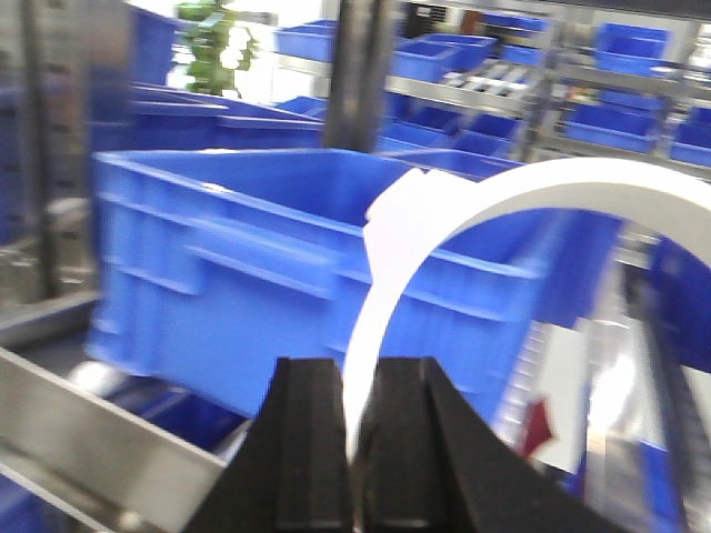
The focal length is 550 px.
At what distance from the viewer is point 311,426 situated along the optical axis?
9.0cm

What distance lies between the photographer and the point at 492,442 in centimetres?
8.4

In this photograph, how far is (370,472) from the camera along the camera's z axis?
8.4cm

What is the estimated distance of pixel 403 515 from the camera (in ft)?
0.252

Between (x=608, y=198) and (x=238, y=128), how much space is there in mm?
807

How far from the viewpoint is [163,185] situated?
39.9 centimetres

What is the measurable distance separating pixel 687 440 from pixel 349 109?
2.532 ft

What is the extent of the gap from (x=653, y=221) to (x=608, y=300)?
0.744 meters

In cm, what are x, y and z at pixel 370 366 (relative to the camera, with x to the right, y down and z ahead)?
(0.4, 2.3, 10.8)

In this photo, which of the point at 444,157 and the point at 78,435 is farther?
the point at 444,157

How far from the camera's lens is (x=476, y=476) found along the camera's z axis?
2.95 inches

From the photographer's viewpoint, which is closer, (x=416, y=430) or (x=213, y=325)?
(x=416, y=430)

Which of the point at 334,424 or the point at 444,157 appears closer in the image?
the point at 334,424

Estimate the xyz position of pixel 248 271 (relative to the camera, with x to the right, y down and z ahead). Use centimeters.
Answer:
(-6.8, 1.6, 36.7)

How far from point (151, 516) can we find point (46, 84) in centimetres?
35.4

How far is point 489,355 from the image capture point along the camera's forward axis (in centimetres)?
34.4

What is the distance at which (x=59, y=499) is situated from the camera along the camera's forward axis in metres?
0.380

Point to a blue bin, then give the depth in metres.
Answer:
(257, 268), 0.371 metres
